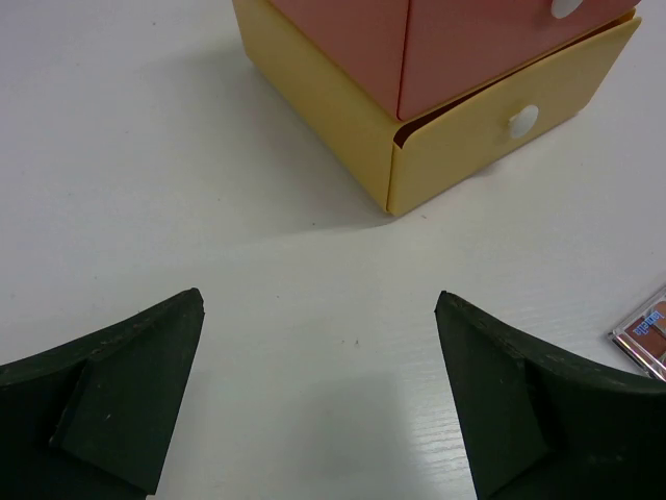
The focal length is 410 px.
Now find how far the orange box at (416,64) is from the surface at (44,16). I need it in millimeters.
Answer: About 430 millimetres.
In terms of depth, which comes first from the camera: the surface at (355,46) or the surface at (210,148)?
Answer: It's the surface at (355,46).
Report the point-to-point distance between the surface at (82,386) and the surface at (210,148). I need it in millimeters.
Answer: Around 245 millimetres.
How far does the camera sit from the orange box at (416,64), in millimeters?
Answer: Roughly 175 millimetres.
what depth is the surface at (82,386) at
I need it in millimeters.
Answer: Approximately 82 millimetres.
